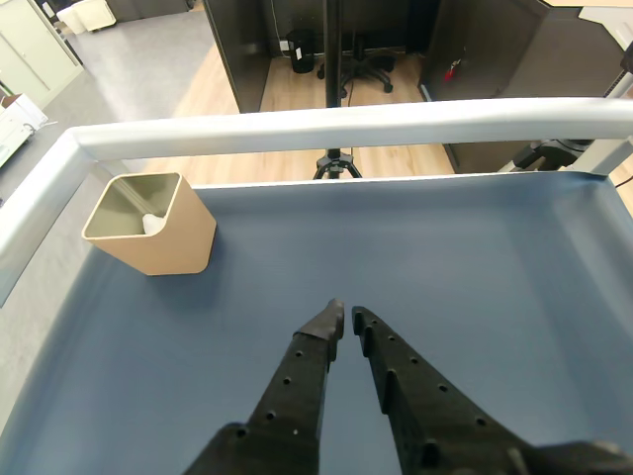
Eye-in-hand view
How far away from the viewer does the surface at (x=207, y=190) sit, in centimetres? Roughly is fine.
Close to 38 cm.
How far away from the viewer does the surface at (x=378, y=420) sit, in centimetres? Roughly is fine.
Close to 22 cm.
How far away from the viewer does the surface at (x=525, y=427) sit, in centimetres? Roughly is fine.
Close to 21 cm.
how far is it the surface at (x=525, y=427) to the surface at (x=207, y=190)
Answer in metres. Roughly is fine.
I'd say 0.46 m.
